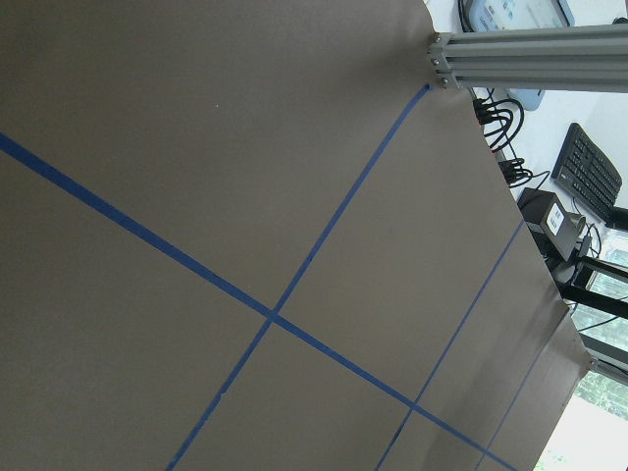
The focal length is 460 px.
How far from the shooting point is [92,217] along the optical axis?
0.376m

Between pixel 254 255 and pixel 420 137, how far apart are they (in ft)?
0.916

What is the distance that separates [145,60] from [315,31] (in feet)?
0.582

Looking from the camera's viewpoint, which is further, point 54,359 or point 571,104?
point 571,104

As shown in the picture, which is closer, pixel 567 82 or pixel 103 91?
pixel 103 91

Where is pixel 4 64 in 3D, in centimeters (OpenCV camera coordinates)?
(-21.4, -12.0, 31.2)

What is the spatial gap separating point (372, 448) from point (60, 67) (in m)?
0.678

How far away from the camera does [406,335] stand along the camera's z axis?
2.331 ft

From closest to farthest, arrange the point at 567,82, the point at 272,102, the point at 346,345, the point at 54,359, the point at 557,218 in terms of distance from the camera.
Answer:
the point at 54,359 → the point at 272,102 → the point at 567,82 → the point at 346,345 → the point at 557,218

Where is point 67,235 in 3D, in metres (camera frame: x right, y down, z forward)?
(-0.199, -0.002, 0.367)

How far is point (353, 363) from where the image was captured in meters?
0.647

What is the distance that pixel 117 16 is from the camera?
1.140 feet

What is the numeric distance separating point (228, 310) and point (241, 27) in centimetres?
27.9

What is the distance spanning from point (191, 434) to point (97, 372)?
142 millimetres

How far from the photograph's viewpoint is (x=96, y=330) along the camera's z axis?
1.322ft

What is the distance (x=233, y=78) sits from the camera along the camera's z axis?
41.9cm

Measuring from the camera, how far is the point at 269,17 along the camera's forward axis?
0.425m

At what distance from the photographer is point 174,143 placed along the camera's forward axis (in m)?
0.401

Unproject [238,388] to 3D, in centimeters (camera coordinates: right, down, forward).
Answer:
(-8.7, 17.4, 52.6)

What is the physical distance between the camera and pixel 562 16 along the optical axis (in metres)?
0.890

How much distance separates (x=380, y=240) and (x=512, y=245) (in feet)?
1.214

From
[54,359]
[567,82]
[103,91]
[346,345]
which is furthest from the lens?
[346,345]

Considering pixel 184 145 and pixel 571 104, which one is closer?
pixel 184 145
